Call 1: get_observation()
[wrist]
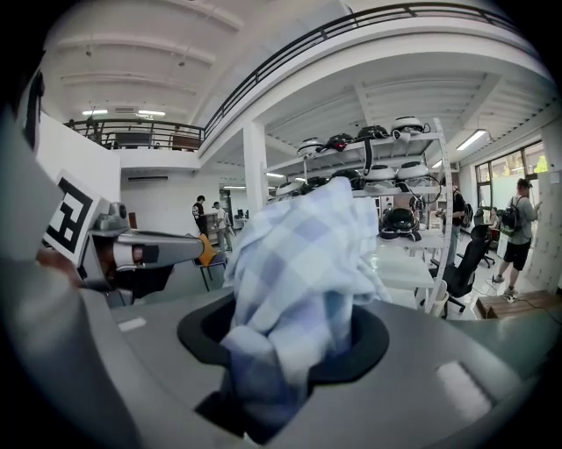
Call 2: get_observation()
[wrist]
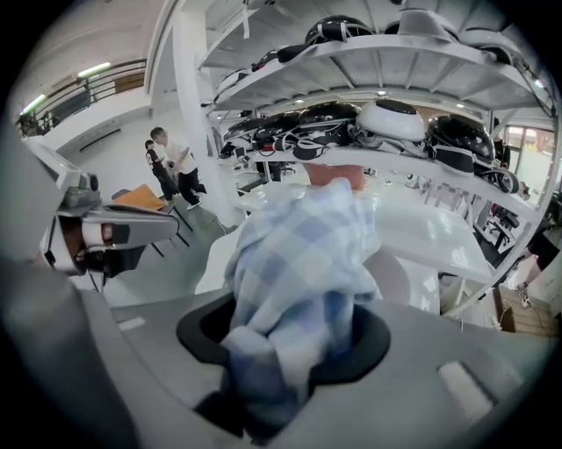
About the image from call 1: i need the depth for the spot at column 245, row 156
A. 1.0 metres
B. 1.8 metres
B
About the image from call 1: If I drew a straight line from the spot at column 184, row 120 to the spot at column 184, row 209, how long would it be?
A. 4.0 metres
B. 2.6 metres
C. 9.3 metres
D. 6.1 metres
A
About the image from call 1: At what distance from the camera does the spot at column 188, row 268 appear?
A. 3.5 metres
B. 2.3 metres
B
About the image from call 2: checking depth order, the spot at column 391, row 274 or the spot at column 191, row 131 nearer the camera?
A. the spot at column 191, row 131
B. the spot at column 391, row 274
B
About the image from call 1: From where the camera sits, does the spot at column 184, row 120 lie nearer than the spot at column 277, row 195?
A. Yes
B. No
B
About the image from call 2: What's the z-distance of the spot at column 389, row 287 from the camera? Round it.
0.3 metres
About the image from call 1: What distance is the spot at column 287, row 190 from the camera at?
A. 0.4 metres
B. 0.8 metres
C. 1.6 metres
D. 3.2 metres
C
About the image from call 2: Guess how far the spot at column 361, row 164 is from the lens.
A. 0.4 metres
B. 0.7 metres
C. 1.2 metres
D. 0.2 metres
A
